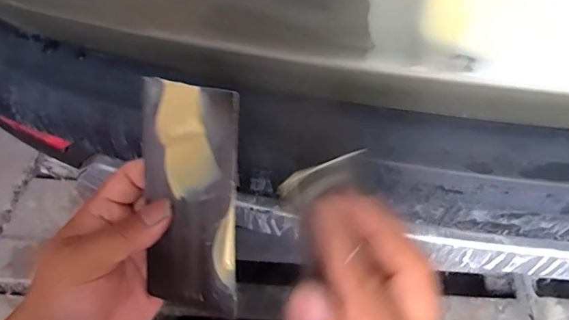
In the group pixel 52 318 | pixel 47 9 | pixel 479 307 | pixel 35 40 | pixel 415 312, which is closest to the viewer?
pixel 415 312

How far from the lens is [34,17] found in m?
0.38

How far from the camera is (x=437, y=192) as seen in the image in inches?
13.96

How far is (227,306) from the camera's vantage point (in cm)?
25.8

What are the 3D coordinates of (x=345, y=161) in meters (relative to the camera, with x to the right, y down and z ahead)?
(0.033, 0.001, 0.243)

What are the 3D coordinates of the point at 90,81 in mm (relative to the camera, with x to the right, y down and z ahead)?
(-176, -71, 411)

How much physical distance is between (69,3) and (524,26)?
316 millimetres

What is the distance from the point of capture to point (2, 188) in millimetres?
1061

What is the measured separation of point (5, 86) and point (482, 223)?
44.3 cm

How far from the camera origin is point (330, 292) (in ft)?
0.64

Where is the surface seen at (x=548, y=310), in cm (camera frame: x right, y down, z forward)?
(51.9, 29.6, 89.2)

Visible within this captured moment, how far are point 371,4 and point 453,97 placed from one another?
0.10 meters

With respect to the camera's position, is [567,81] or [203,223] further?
[567,81]

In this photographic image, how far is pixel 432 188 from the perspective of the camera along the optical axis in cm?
35.2

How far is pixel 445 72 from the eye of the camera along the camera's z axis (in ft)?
1.00

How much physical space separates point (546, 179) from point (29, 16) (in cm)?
43.7

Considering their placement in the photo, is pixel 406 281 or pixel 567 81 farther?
pixel 567 81

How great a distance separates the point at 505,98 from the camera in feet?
1.04

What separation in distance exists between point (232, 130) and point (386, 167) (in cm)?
14.9

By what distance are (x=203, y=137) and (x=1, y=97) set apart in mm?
285

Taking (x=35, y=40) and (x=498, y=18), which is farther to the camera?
(x=35, y=40)

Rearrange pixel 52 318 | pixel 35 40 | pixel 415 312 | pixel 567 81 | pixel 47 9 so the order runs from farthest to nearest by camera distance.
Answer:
pixel 35 40 > pixel 47 9 > pixel 567 81 > pixel 52 318 > pixel 415 312

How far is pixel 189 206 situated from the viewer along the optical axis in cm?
26.9
